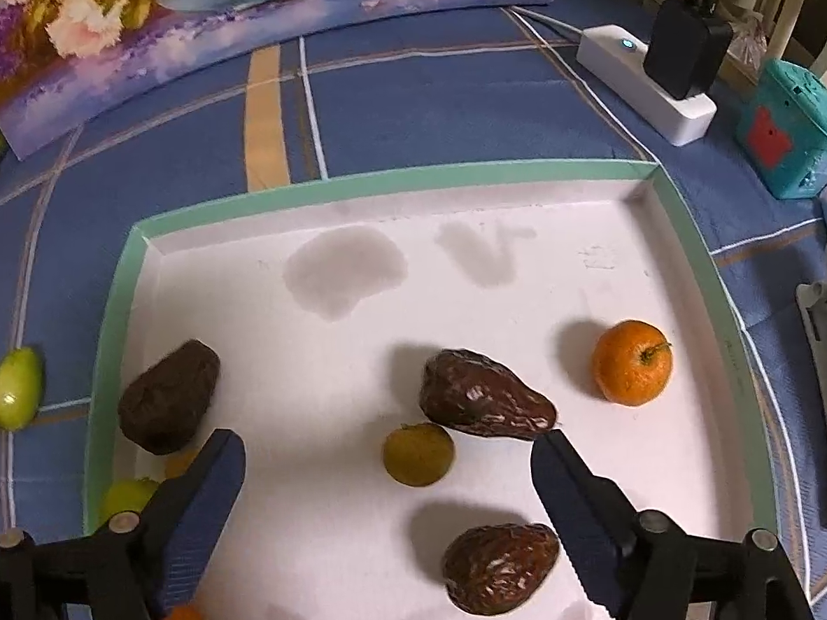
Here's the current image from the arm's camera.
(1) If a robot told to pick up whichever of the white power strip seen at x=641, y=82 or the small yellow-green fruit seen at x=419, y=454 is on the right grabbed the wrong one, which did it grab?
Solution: the small yellow-green fruit
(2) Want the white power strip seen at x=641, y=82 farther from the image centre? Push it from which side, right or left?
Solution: left
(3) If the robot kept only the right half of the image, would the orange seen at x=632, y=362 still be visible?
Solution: yes
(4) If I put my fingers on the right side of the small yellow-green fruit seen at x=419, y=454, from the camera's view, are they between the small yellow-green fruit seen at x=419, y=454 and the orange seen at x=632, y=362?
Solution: yes
